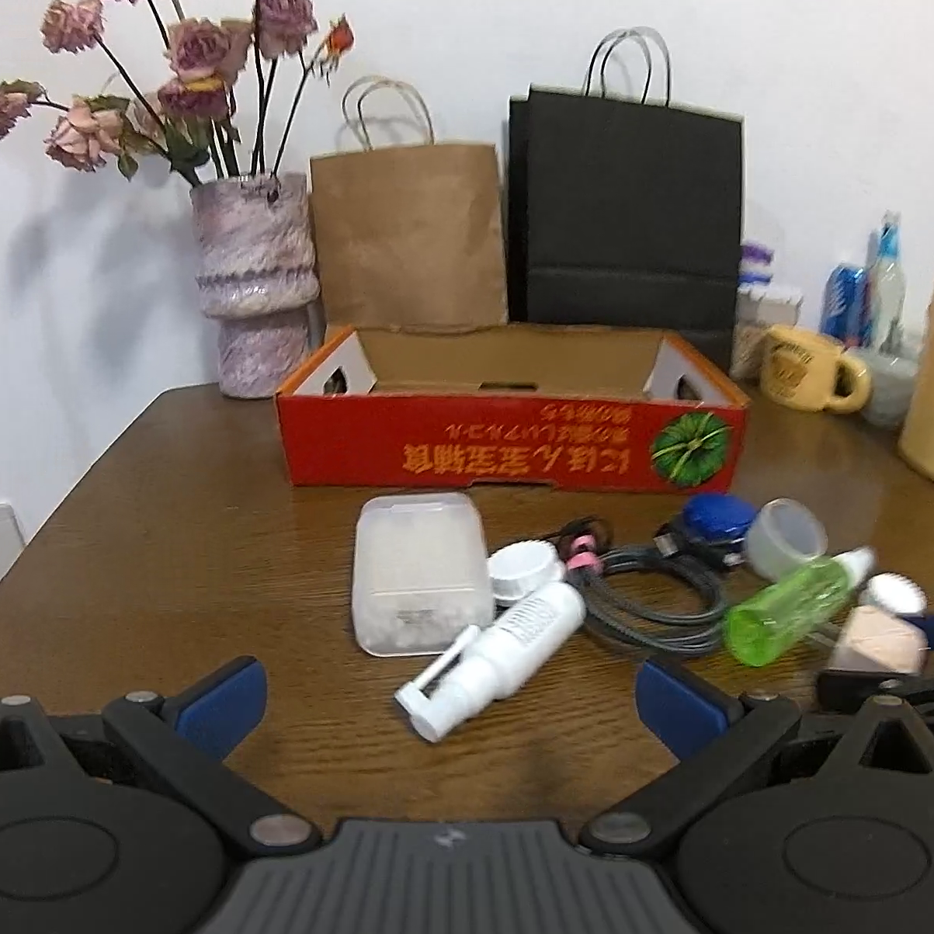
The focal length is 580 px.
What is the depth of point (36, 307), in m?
0.603
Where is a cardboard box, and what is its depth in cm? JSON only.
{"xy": [574, 407], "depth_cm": 36.8}
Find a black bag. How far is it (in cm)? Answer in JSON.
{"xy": [626, 198], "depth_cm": 52.2}
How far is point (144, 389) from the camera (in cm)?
68.6
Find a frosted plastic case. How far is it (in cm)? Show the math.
Pixel: (418, 565)
Endpoints: (353, 577), (487, 571)
Apparent size = sqrt((487 - 353)**2 + (577 - 571)**2) = 134 px
True size ~ 6.2 cm
Depth = focal length * true size / apparent size = 580 * 6.2 / 134 = 26.8 cm
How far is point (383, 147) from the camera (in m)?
0.530
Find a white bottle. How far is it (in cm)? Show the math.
Pixel: (501, 657)
Endpoints: (475, 627), (516, 690)
Apparent size = sqrt((516 - 475)**2 + (690 - 627)**2) = 75 px
True size ~ 3.3 cm
Depth = focal length * true size / apparent size = 580 * 3.3 / 75 = 25.5 cm
